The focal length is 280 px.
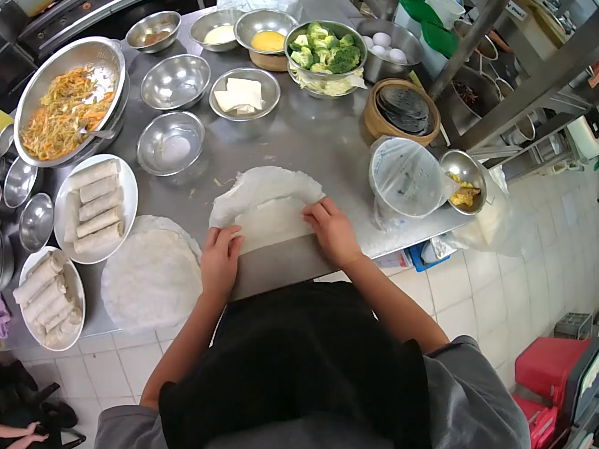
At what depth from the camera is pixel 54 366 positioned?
1104 millimetres

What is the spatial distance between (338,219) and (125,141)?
53.7cm

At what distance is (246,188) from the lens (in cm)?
55.6

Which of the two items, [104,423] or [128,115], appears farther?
[128,115]

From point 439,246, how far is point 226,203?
66.5 centimetres

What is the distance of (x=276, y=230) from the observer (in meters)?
0.53

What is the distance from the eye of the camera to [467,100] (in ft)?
2.00

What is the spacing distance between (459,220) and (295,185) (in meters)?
0.42

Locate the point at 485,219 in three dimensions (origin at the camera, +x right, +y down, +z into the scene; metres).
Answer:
(0.562, -0.026, 0.697)

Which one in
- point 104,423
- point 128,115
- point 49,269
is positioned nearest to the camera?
point 104,423

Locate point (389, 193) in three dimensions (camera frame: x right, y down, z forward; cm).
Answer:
(17.7, -6.1, 52.6)

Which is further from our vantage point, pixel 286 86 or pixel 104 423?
pixel 286 86

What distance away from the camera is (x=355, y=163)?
652 millimetres

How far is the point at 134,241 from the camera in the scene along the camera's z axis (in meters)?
0.52

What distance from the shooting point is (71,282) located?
46.9cm

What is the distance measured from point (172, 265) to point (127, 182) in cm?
20.9

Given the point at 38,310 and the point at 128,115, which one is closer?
the point at 38,310

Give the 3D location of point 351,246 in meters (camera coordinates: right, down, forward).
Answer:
(0.090, 0.037, 0.473)

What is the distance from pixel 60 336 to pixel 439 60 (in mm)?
1155

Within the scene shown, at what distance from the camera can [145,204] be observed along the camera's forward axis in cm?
56.4

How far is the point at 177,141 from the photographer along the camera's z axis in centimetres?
55.2

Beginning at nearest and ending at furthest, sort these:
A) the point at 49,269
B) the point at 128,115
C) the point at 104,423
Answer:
the point at 104,423 < the point at 49,269 < the point at 128,115

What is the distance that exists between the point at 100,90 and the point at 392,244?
0.78m
